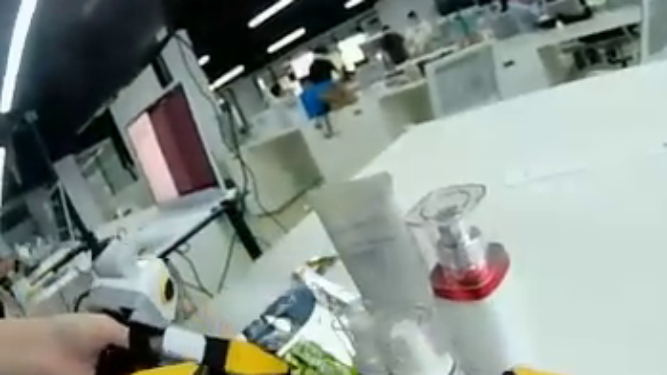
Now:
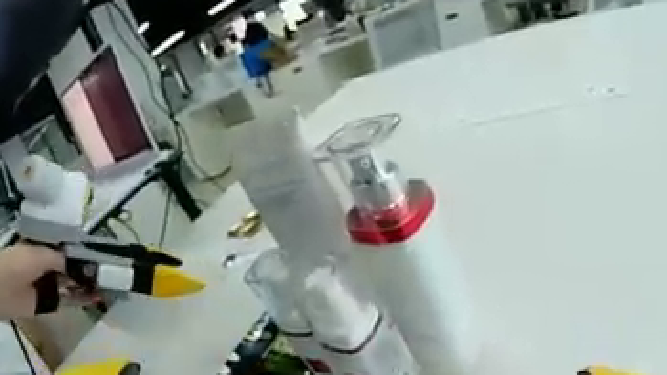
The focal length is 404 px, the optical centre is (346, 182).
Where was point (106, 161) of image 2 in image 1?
[169, 195]
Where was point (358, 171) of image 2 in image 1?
[446, 235]
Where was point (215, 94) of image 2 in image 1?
[273, 132]
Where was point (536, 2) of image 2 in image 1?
[590, 48]
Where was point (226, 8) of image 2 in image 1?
[285, 46]
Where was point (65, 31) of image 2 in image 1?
[136, 65]
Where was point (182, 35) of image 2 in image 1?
[241, 70]
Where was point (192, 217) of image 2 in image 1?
[253, 256]
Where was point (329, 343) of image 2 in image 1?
out of view
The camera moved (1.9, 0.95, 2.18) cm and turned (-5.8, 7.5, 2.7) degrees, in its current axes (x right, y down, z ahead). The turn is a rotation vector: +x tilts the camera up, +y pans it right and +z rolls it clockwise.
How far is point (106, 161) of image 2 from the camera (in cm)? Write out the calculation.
Match in image 1: (169, 195)
Lens distortion: too large to triangulate
Depth by eye ≈ 79.6 cm
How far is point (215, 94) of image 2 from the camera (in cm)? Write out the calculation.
Match in image 1: (273, 132)
Lens distortion: too large to triangulate
Depth by eye ≈ 323.8 cm
